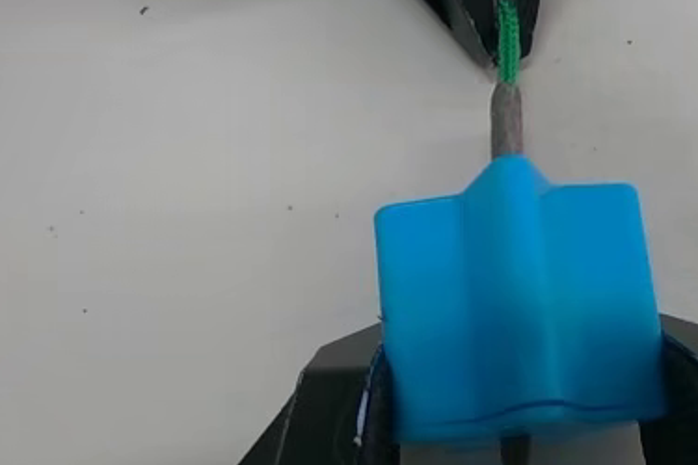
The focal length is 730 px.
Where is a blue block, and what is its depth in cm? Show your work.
Position in the image: (522, 318)
Endpoints: (500, 159), (533, 432)
Apparent size = sqrt((533 - 500)**2 + (432 - 159)**2) = 275 px
Physical size ~ 3.2 cm
Depth = focal length * physical size / apparent size = 730 * 3.2 / 275 = 8.5 cm
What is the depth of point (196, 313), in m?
0.107
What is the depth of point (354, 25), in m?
0.121
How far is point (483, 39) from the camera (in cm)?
11.1
